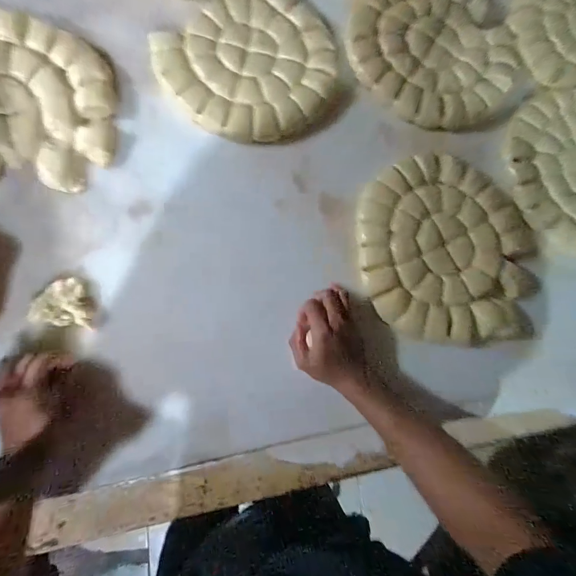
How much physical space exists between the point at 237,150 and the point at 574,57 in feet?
1.95

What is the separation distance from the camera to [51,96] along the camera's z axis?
0.50 meters

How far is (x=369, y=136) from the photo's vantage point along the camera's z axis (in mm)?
548

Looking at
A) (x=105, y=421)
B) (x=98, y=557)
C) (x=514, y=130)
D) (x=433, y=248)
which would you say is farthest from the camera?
(x=98, y=557)

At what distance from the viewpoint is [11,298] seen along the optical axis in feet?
1.53

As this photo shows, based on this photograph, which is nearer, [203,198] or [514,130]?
[203,198]

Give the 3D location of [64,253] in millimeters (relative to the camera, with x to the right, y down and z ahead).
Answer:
(-310, -48, 483)

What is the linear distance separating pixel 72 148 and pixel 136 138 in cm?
8.7

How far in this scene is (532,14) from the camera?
2.028ft

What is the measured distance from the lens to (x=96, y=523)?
450 mm

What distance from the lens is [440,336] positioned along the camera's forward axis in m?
0.52

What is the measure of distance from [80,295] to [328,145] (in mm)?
421

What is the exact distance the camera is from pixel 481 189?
1.815 ft

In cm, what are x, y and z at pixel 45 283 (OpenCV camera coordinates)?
(-33.1, -0.6, 47.6)

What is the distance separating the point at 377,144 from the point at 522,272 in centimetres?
30.4

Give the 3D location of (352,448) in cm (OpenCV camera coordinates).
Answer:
(9.4, 23.4, 50.7)

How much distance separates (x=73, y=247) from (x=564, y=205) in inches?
30.73

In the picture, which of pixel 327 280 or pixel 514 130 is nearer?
pixel 327 280

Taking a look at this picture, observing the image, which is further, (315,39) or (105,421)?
(315,39)

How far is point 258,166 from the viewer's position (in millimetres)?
540

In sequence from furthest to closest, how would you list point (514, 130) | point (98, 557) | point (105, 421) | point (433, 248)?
point (98, 557) > point (514, 130) > point (433, 248) > point (105, 421)

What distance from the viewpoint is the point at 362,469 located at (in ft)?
1.65

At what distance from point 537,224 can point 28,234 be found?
805 mm
